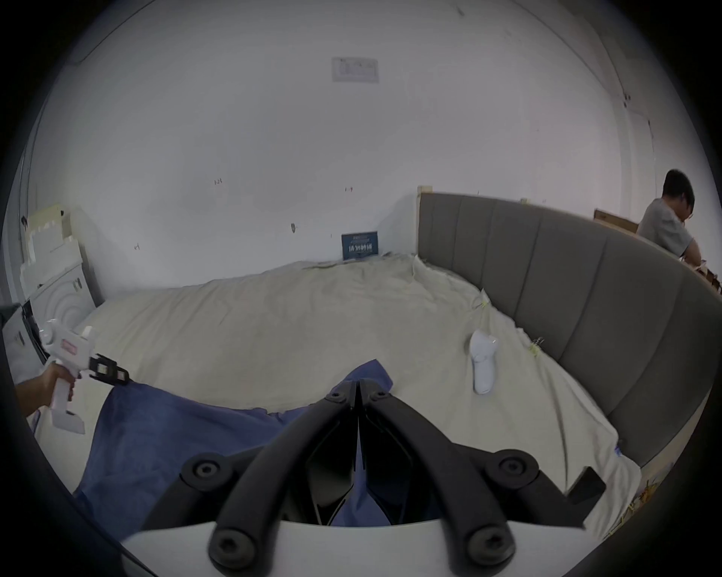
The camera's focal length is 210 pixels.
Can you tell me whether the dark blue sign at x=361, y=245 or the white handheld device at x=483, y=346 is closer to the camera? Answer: white handheld device
